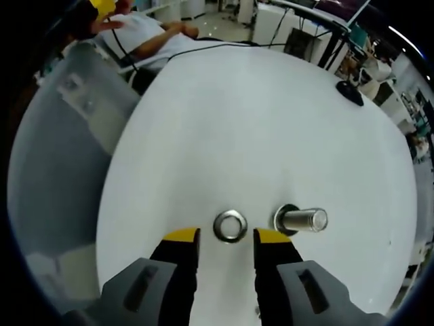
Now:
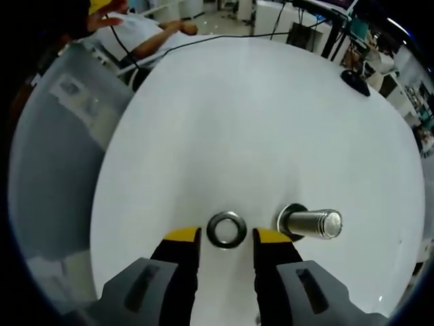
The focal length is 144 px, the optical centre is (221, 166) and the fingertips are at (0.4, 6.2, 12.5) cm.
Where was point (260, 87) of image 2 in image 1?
[260, 98]
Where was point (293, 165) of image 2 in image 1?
[287, 170]
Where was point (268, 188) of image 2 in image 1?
[266, 190]
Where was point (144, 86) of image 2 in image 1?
[149, 91]
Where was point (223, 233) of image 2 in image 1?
[227, 228]
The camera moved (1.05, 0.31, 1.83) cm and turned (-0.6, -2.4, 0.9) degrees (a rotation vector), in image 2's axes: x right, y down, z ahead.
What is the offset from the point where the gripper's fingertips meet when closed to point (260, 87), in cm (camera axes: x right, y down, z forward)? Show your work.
Same point in image 1: (260, 98)
Lens distortion: too large to triangulate
Depth ≈ 17.5 cm
Right of the camera ≈ 5.5 cm
Down from the camera ≈ -10.9 cm
From the fingertips = (right, down, depth) − fingertips = (5.5, -10.9, 17.5) − (0.4, 6.2, 12.5) = (5.1, -17.1, 5.0) cm
Would closing now pinch that exact spot? no
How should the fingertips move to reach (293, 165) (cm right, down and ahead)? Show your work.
Same point in image 1: (287, 170)
Lens distortion: small
Corrected for the turn = (287, 170) rotated by (0.6, 2.4, -0.9) degrees = (294, 167)
Disparity in y = 167 − 165 = 2 px, too small to triangulate
Depth ≈ 13.8 cm
Right of the camera ≈ 7.5 cm
Down from the camera ≈ -0.1 cm
From the fingertips = (right, down, depth) − fingertips = (7.5, -0.1, 13.8) − (0.4, 6.2, 12.5) = (7.1, -6.3, 1.3) cm
Would closing now pinch that exact spot? no
